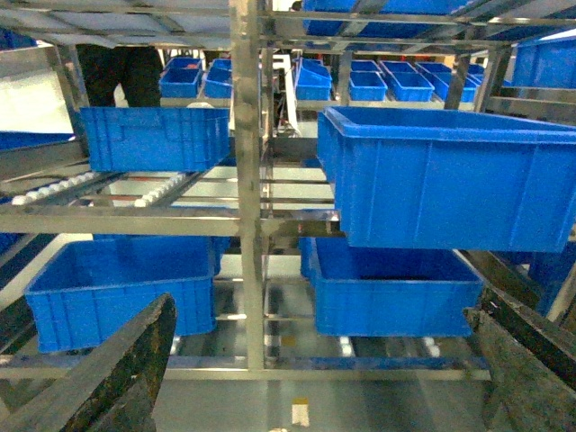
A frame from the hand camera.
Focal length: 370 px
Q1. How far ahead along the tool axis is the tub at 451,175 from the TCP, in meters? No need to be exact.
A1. 0.37 m

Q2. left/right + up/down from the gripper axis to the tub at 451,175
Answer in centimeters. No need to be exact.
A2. right by 20 cm; down by 12 cm

